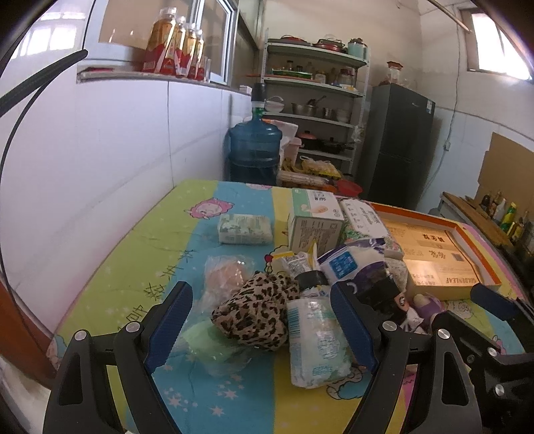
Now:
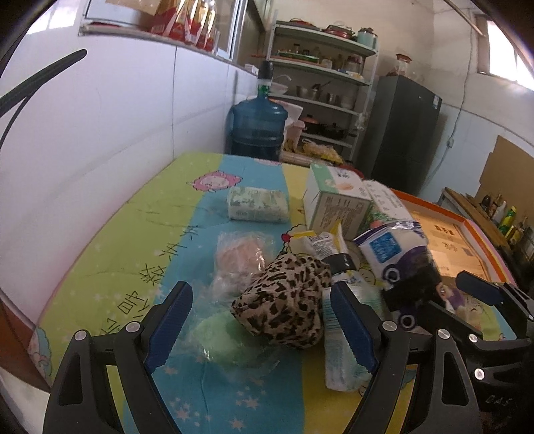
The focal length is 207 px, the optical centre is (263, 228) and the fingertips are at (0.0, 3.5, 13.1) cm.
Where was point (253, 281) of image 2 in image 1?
[231, 296]
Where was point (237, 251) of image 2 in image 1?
[220, 272]
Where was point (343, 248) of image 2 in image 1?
[316, 265]
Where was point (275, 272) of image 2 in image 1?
[246, 288]
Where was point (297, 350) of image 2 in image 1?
[269, 351]
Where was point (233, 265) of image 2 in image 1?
[217, 283]
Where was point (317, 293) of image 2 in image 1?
[281, 305]
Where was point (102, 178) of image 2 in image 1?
[109, 209]
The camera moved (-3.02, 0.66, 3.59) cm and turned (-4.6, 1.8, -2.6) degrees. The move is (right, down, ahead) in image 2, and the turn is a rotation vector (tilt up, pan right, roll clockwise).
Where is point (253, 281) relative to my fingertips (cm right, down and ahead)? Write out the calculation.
Same point in image 1: (231, 296)
Lens distortion: small
Without the rotation = (231, 296) rotated by (4.6, -1.8, 2.6) degrees = (222, 277)
Disparity in x = 222 − 253 = -31 px
Pixels from centre = 222 − 263 = -41 px
Depth = (focal length × move right − pixels from centre × move ahead) / disparity = (207 × (-3.02) − (-41) × 3.59) / (-31) = (-625.14 − (-147.19)) / (-31) = -477.95 / (-31) = 15.4 cm
Right of the camera = (x − centre x) × depth / focal length = (253 − 263) × 15.4 / 207 = -0.7 cm
Down from the camera = (y − centre y) × depth / focal length = (281 − 228) × 15.4 / 207 = 3.9 cm
From the fingertips = (right, down, depth) − fingertips = (-0.7, 3.9, 15.4) − (0.0, 3.5, 13.1) = (-0.7, 0.4, 2.3) cm
Between the fingers? no
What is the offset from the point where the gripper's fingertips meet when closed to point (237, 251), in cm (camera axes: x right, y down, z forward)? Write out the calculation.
Same point in image 1: (220, 272)
Lens distortion: small
Without the rotation = (220, 272) rotated by (4.6, -1.8, 2.6) degrees = (212, 253)
Disparity in x = 212 − 237 = -25 px
Pixels from centre = 212 − 263 = -51 px
Depth = (focal length × move right − pixels from centre × move ahead) / disparity = (207 × (-3.02) − (-51) × 3.59) / (-25) = (-625.14 − (-183.09)) / (-25) = -442.05 / (-25) = 17.7 cm
Right of the camera = (x − centre x) × depth / focal length = (237 − 263) × 17.7 / 207 = -2.2 cm
Down from the camera = (y − centre y) × depth / focal length = (251 − 228) × 17.7 / 207 = 2.0 cm
From the fingertips = (right, down, depth) − fingertips = (-2.2, 2.0, 17.7) − (0.0, 3.5, 13.1) = (-2.2, -1.5, 4.6) cm
Between the fingers? no
